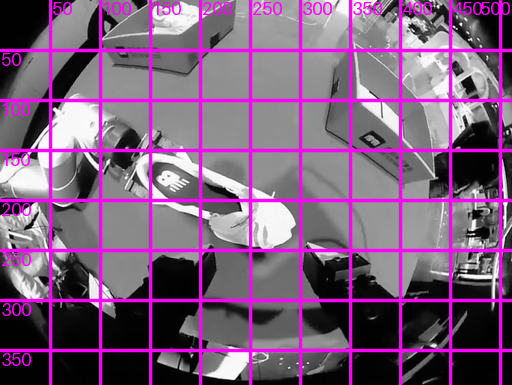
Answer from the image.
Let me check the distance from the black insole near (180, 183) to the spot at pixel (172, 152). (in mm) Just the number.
66
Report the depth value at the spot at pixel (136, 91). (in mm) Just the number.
326
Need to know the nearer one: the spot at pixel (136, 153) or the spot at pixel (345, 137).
spot at pixel (136, 153)
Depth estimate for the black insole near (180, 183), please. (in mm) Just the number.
282
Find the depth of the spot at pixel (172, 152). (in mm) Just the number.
292
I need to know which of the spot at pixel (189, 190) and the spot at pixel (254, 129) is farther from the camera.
spot at pixel (254, 129)
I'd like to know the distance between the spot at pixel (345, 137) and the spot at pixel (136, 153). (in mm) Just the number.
471
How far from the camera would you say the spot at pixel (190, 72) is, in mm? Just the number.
360
